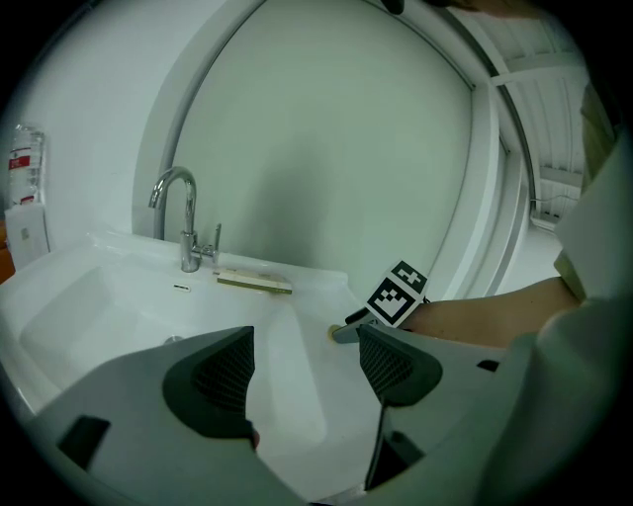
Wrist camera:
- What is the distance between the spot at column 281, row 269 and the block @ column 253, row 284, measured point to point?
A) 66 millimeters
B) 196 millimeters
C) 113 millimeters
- C)
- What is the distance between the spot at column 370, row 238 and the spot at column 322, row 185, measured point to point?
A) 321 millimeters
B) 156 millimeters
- A)
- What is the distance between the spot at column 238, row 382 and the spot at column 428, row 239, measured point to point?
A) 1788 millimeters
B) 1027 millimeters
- B)
